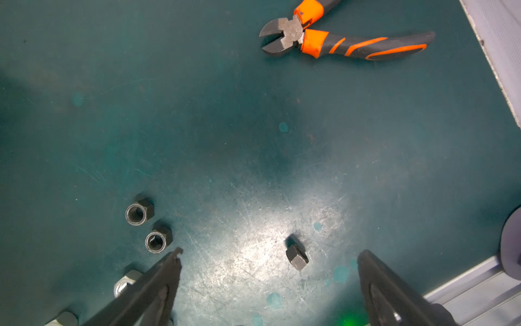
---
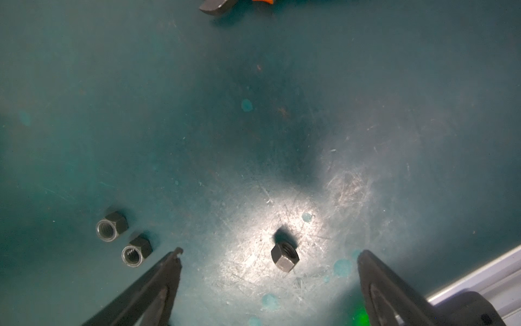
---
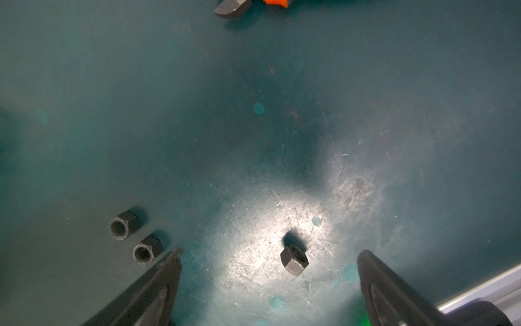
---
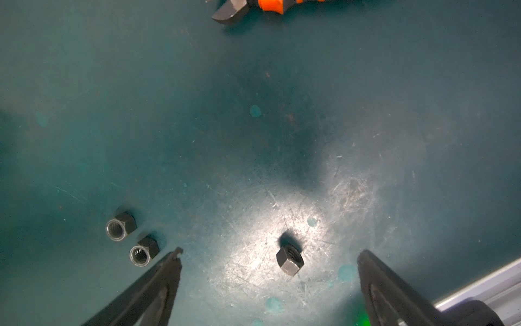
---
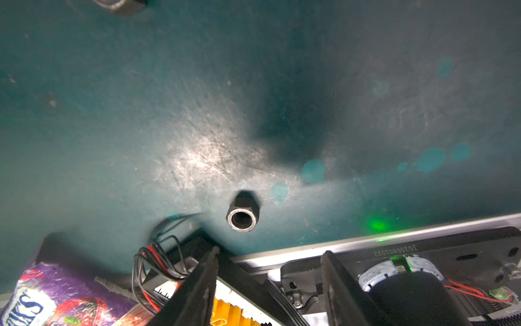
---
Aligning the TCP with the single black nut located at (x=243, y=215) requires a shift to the left.
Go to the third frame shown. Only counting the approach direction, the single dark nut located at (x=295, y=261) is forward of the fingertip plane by 1.3 inches.
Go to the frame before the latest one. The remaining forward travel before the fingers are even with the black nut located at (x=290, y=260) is 1.4 inches.
